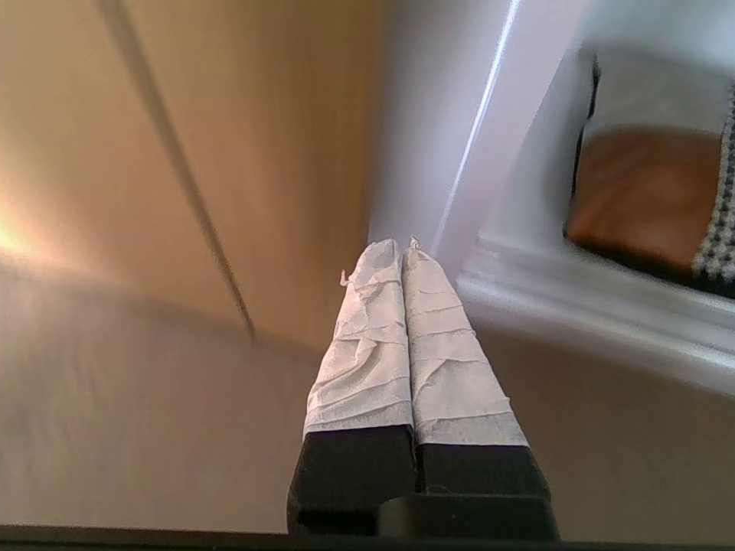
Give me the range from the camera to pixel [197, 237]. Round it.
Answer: That's 0.52 m.
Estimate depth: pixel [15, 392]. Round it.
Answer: I'd say 0.72 m.
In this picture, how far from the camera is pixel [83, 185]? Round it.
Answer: About 0.49 m.
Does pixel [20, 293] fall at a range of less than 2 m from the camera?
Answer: Yes.
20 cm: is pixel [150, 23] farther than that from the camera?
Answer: Yes.
